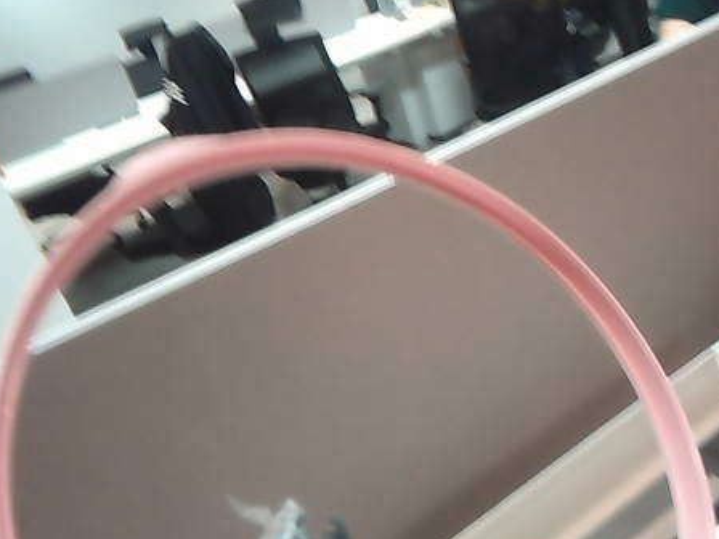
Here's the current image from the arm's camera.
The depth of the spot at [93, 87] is 159.5 in.
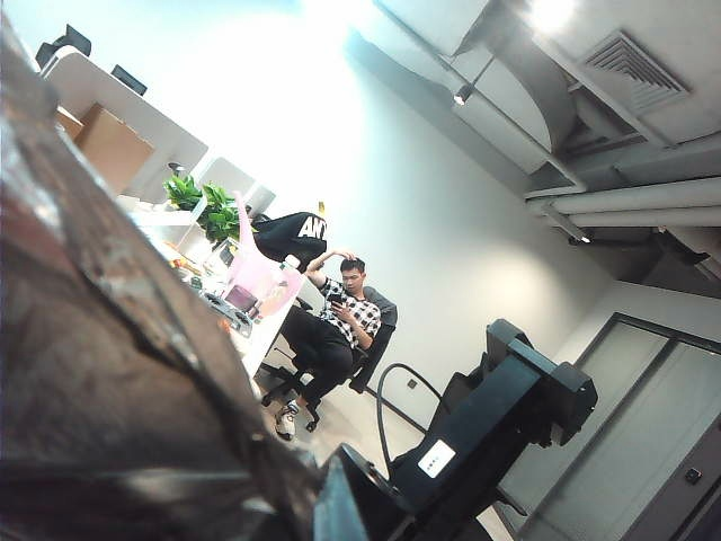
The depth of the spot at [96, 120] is 48.8 in.
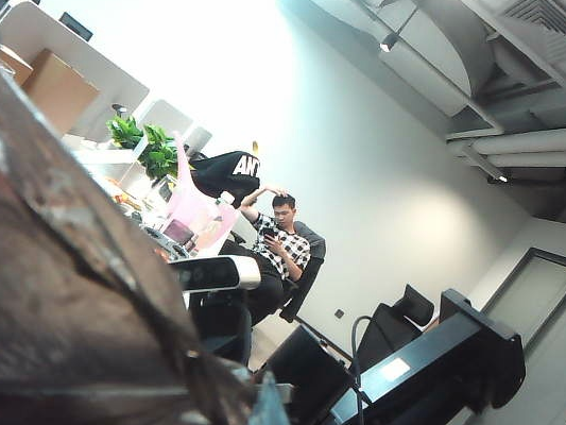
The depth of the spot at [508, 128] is 184.8 in.
